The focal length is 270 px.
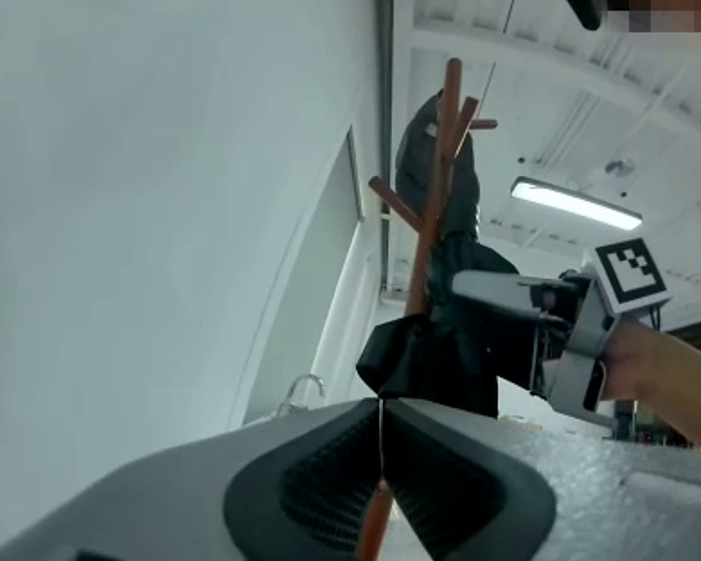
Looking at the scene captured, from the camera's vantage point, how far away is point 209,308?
60.4cm

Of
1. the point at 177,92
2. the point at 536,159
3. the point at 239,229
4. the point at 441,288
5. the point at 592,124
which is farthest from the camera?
the point at 536,159

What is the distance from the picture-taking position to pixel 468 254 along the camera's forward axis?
0.829 feet

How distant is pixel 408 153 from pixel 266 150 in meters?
0.457

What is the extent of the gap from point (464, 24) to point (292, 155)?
1.315 m

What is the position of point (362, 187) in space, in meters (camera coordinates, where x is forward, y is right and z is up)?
(2.309, 0.095, 0.818)

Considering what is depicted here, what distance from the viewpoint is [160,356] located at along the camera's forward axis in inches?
18.83

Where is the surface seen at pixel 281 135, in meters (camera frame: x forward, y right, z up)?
(0.698, -0.200, 0.402)

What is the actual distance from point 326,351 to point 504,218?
236.5cm

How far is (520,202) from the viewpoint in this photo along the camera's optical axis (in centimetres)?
227.8

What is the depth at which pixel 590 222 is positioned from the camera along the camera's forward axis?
2125 millimetres

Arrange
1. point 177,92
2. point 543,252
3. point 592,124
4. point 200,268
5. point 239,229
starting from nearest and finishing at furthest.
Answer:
point 177,92 < point 200,268 < point 239,229 < point 592,124 < point 543,252

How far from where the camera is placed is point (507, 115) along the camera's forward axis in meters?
1.516

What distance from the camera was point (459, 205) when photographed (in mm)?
298

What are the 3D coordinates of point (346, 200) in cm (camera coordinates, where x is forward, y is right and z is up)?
(212.2, -4.2, 64.2)

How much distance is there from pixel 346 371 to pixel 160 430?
11.171 feet

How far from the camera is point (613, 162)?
3.755 ft

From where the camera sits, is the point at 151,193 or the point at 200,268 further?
the point at 200,268

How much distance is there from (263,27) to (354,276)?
2.762 metres

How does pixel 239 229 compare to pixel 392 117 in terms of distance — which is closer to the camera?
pixel 239 229

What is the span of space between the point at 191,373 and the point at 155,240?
327 mm

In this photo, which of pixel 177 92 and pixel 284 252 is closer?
pixel 177 92

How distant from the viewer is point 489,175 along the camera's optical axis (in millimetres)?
2110
